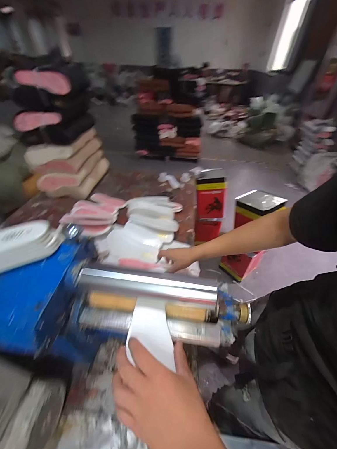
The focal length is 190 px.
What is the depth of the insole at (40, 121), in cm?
82.1
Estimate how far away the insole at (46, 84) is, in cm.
74.3
